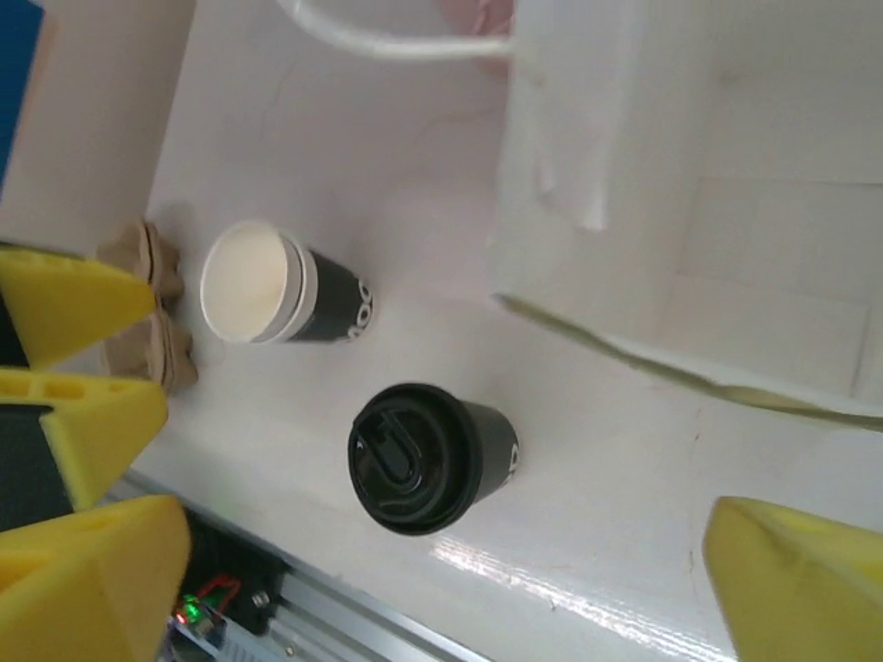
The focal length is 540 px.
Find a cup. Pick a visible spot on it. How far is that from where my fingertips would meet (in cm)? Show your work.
Where the fingertips would meet: at (446, 524), depth ≈ 9.4 cm
Cup: at (268, 290), depth ≈ 39.0 cm
Forward = object depth − fingertip depth = 39.0 − 9.4 = 29.6 cm
Right of the fingertips ≈ -12.4 cm
Down from the fingertips ≈ -6.3 cm
Distance = √(forward² + right² + down²) = √(29.6² + (-12.4)² + (-6.3)²) = 32.7 cm
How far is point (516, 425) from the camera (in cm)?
40.5
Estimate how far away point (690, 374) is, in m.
0.352
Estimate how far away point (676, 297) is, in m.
0.363
